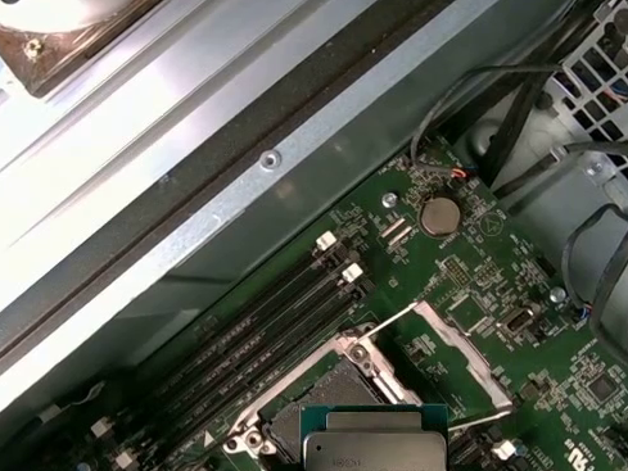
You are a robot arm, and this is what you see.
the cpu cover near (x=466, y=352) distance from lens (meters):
0.236
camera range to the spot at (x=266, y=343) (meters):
0.266
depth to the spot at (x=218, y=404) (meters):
0.265
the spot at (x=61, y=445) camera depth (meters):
0.270
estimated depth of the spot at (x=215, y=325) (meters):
0.270
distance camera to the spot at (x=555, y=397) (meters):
0.253
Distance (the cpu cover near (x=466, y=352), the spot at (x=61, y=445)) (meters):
0.219
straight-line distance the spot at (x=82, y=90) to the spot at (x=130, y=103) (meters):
0.030
